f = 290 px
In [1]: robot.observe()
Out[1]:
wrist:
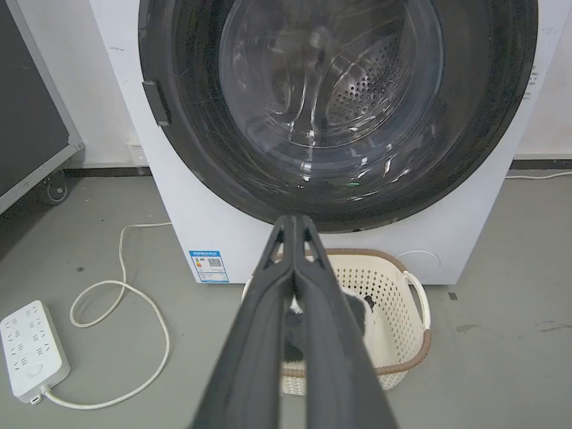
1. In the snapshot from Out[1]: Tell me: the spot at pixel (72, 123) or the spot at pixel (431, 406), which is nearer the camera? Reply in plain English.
Looking at the spot at pixel (72, 123) and the spot at pixel (431, 406), the camera sits closer to the spot at pixel (431, 406).
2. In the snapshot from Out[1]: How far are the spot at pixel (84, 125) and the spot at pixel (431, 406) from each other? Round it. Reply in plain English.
Going straight from the spot at pixel (84, 125) to the spot at pixel (431, 406) covers 53 inches.
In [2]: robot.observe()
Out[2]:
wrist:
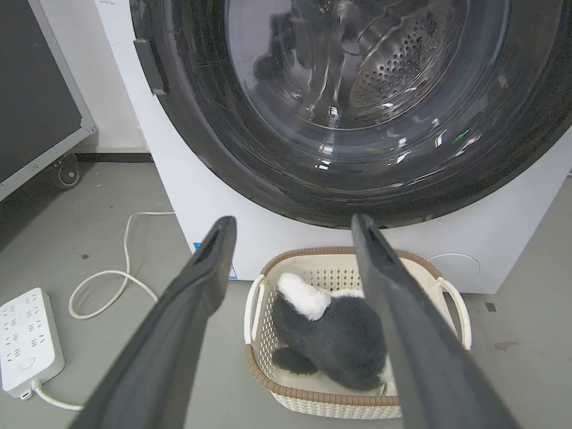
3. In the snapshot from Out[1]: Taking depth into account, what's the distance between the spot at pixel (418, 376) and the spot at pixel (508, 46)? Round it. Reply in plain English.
The straight-line distance between the spot at pixel (418, 376) and the spot at pixel (508, 46) is 22 inches.
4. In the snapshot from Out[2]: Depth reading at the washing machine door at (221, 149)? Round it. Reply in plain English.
Seen from the camera, the washing machine door at (221, 149) lies at a depth of 15 inches.
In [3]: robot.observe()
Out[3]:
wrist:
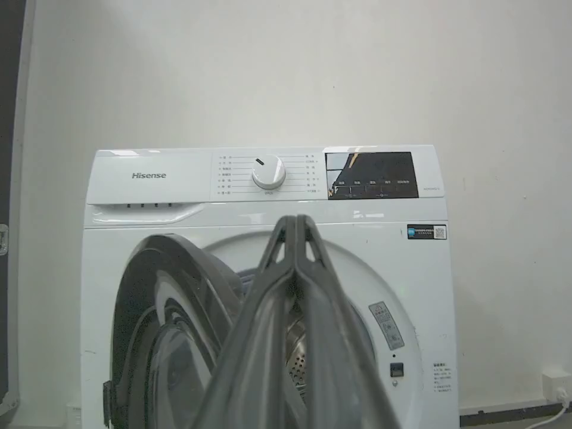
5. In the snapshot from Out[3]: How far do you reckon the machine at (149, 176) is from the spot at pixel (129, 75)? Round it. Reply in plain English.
The machine at (149, 176) and the spot at pixel (129, 75) sit about 30 inches from each other.
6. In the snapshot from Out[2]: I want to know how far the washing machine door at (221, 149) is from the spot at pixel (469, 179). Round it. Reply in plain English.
The straight-line distance between the washing machine door at (221, 149) and the spot at pixel (469, 179) is 12 inches.
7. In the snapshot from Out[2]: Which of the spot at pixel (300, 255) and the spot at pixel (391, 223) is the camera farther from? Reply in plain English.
Of the spot at pixel (300, 255) and the spot at pixel (391, 223), the one farther from the camera is the spot at pixel (300, 255).
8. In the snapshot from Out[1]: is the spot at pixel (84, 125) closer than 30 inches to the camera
no
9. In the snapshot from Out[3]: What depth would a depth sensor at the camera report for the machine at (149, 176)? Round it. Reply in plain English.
Relative to the camera, the machine at (149, 176) sits at a depth of 19 inches.
